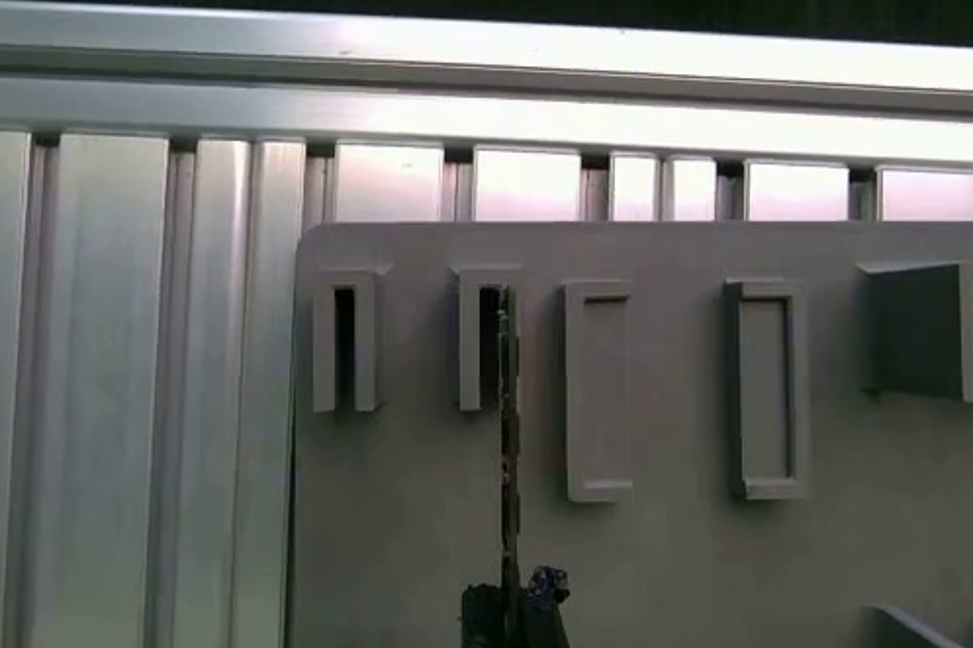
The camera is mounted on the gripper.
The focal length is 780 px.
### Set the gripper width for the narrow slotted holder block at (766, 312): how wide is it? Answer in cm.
2.0 centimetres.

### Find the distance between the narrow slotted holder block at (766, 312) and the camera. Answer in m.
0.209 metres.

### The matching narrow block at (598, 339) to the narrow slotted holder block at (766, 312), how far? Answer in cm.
4.6 centimetres.

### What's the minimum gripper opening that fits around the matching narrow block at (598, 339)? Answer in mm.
17 millimetres.

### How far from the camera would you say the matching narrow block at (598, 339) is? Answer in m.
0.207 metres.

